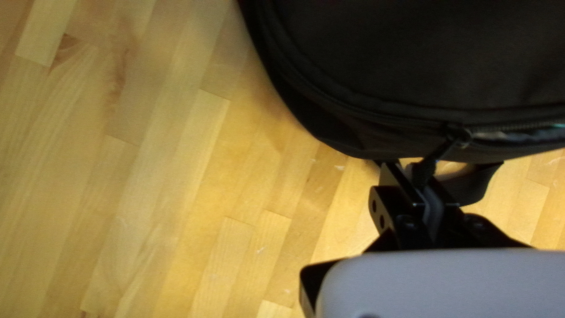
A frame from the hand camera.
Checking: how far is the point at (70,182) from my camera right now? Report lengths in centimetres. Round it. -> approximately 25 cm
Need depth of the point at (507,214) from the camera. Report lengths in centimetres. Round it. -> approximately 29 cm
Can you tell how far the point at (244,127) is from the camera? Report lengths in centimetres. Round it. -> approximately 27 cm
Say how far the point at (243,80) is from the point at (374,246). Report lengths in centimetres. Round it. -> approximately 19 cm
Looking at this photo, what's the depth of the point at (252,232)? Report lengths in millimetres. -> approximately 269 mm
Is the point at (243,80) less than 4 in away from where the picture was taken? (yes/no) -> no
